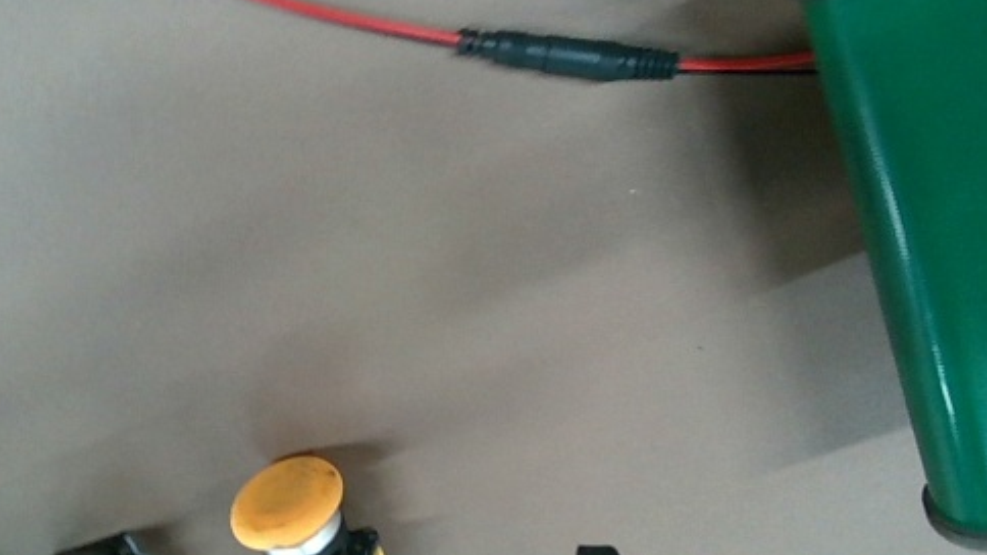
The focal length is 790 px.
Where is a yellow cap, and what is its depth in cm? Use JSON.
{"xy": [284, 505], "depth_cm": 25.7}
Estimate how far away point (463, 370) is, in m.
0.264
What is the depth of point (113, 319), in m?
0.258
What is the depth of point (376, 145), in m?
0.233
